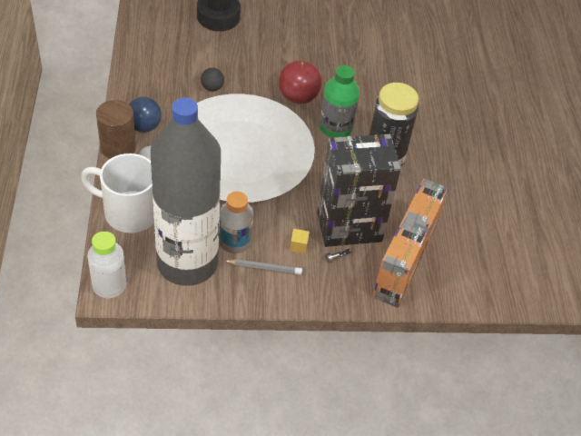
- the jar @ (396, 115) distance to camera: 1.38 m
- distance camera to pixel (367, 89): 1.59 m
- depth excess of the mug @ (124, 181) over pixel (196, 167): 0.26 m
- the plate @ (257, 144) depth estimate: 1.48 m
- the box @ (358, 189) range from camera: 1.27 m
- pixel (310, 297) camera distance: 1.31 m
- more distant of pixel (275, 194) / pixel (80, 222): pixel (80, 222)
